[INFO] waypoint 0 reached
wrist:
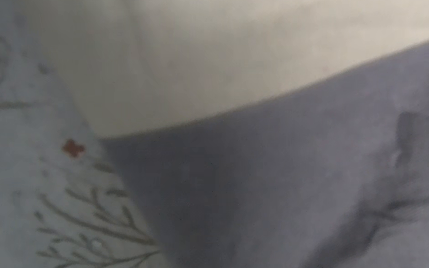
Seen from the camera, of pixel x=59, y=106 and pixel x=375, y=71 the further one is pixel x=59, y=106.
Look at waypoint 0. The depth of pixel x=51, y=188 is 7.8 cm.
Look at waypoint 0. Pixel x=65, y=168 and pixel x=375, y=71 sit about 6.8 cm from each other.
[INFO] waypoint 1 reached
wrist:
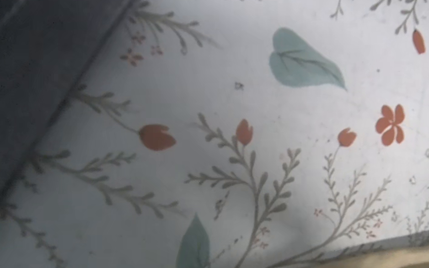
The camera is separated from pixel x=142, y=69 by 10.0 cm.
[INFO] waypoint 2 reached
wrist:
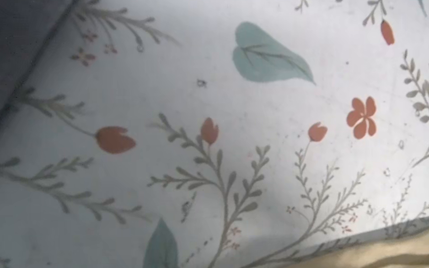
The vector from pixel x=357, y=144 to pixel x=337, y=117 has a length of 1.4 cm.
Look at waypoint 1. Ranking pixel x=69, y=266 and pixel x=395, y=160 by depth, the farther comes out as pixel x=395, y=160.
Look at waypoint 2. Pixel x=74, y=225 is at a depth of 9.2 cm.
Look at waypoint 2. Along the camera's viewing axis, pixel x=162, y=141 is 10.0 cm out.
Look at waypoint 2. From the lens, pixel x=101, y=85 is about 9.8 cm away.
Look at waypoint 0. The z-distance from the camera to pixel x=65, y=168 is 7.6 cm.
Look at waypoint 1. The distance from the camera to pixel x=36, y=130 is 8.7 cm.
